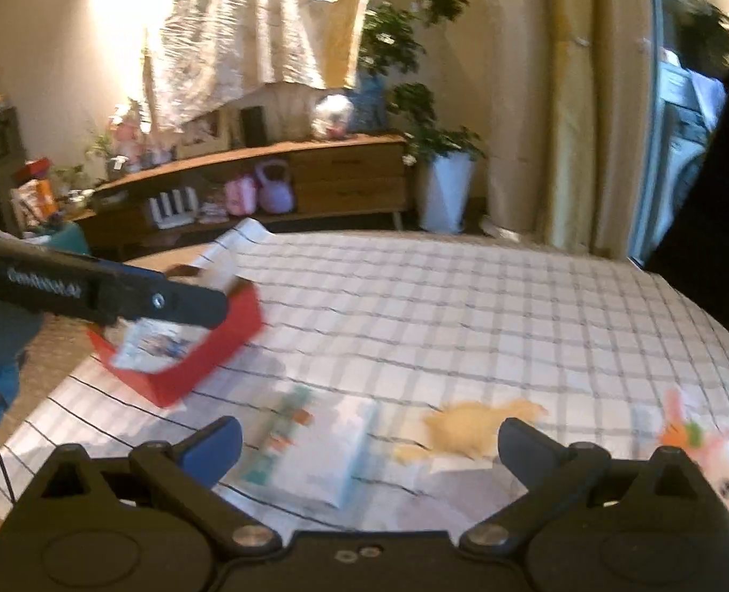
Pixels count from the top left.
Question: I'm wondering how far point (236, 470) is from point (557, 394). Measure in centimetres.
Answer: I get 31.4 cm.

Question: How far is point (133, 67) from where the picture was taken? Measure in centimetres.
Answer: Estimated at 164.3 cm.

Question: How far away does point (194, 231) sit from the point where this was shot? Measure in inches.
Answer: Close to 81.1 in.

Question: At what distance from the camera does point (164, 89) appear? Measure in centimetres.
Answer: 168.5 cm.

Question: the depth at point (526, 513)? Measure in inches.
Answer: About 2.3 in.

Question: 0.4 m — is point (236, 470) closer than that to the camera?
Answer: Yes.

